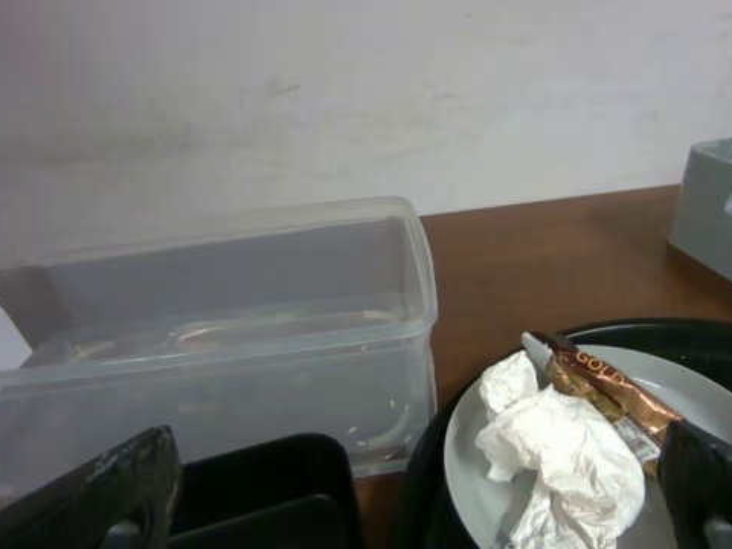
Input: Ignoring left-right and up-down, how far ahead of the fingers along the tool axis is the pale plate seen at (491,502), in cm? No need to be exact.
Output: I'd say 12 centimeters.
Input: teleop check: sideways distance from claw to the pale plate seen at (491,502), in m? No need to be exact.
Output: Maybe 0.04 meters to the right.
